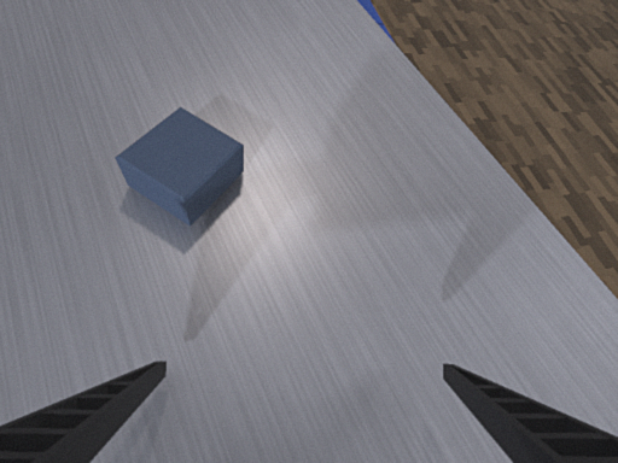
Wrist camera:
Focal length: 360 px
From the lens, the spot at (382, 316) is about 15.2 centimetres away.
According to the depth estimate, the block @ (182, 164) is 14.7 centimetres from the camera.
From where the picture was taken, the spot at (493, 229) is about 18.5 centimetres away.
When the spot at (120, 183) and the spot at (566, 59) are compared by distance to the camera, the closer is the spot at (120, 183).
